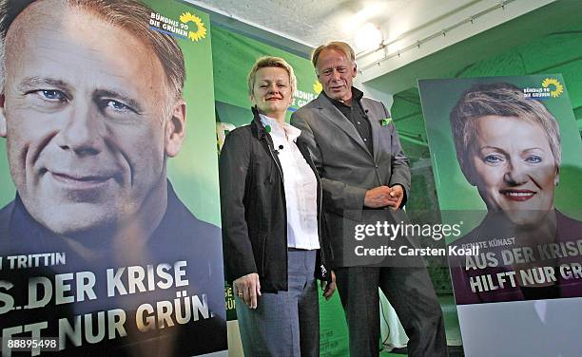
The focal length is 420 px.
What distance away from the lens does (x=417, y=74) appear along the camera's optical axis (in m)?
2.67

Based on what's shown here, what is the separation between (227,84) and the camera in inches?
84.8

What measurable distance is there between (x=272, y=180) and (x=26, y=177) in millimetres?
980

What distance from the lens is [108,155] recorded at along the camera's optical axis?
67.2 inches

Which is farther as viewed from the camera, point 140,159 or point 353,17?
point 353,17

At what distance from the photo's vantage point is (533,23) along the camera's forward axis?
2.58 m

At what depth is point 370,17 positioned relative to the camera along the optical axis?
104 inches

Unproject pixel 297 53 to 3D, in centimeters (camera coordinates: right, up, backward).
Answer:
(4, 73, -245)

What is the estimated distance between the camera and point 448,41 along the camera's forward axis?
2.61 metres

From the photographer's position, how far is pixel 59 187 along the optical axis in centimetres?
160

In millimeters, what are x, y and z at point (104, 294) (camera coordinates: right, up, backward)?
(-717, -447, -1603)

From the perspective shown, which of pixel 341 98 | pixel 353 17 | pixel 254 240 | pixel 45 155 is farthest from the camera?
pixel 353 17

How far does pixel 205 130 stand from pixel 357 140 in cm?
75

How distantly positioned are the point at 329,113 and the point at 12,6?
1.44 meters

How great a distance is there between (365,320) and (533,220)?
41.5 inches

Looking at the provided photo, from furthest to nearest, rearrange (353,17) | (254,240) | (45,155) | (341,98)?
1. (353,17)
2. (341,98)
3. (254,240)
4. (45,155)

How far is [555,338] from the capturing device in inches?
79.1

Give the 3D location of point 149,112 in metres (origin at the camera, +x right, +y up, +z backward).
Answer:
(-0.63, 0.29, -1.85)

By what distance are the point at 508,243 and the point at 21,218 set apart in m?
2.20

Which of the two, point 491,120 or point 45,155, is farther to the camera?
point 491,120

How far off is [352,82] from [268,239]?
3.26 ft

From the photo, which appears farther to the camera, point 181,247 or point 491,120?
point 491,120

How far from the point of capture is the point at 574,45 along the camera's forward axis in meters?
2.76
